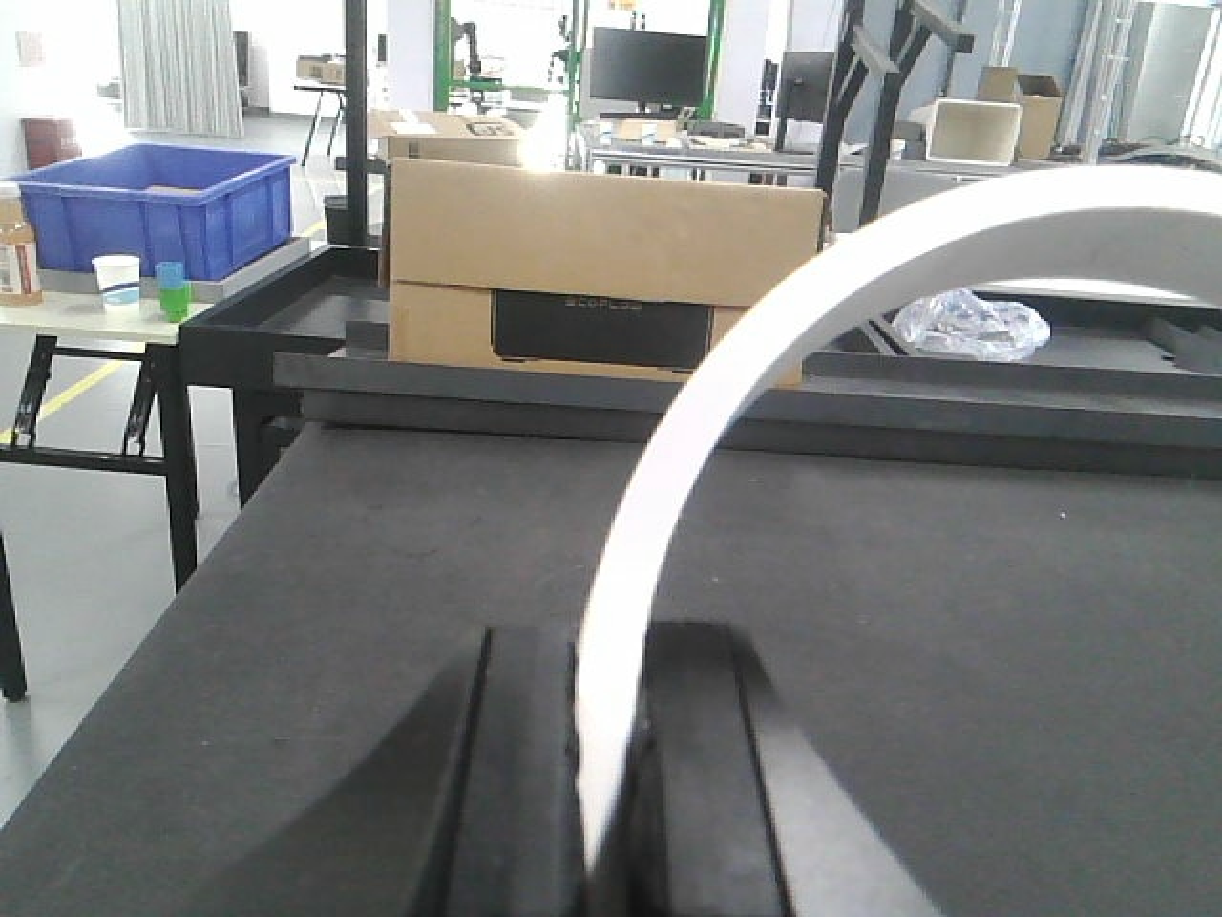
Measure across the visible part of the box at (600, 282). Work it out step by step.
Real size ≈ 21.6 cm
Edges: (594, 373), (609, 177)
Apparent size = √((609 − 594)² + (373 − 177)²) = 197 px
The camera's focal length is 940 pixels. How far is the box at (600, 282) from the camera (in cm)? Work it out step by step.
Depth = focal length × real size / apparent size = 940 × 21.6 / 197 = 103.1 cm
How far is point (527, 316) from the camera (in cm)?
104.6
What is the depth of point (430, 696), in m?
0.10
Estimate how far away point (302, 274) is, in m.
1.82
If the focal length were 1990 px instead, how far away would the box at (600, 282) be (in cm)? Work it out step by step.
Depth = focal length × real size / apparent size = 1990 × 21.6 / 197 = 218.2 cm
